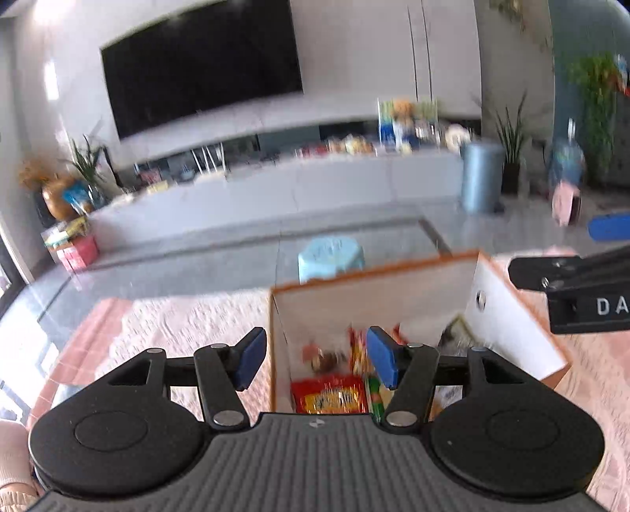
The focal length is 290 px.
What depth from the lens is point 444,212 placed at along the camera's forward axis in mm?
1464

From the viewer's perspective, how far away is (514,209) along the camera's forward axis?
4.612ft

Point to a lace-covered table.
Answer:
(189, 319)

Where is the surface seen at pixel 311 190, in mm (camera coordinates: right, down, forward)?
(-6, -402, 1560)

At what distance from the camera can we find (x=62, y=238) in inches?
55.76

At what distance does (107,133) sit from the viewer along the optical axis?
1437mm

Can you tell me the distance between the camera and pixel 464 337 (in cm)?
32.1

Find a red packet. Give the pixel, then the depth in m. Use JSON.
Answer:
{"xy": [330, 397], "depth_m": 0.314}

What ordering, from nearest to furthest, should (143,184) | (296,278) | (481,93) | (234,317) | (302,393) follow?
(302,393) < (234,317) < (296,278) < (481,93) < (143,184)

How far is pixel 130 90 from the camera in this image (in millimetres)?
1243

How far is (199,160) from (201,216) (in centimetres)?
36.0

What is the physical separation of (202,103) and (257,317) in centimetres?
141.8

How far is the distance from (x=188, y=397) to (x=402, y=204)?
150.2 cm

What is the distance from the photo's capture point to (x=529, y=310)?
25.6 centimetres

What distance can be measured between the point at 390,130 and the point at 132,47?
1.616m

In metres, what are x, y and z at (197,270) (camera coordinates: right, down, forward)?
(-0.569, 0.030, 1.370)

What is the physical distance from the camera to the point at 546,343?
0.220 metres

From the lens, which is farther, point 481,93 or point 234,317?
point 481,93

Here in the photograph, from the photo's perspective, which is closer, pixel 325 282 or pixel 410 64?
pixel 325 282

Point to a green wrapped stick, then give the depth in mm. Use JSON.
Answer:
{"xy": [376, 396], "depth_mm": 298}
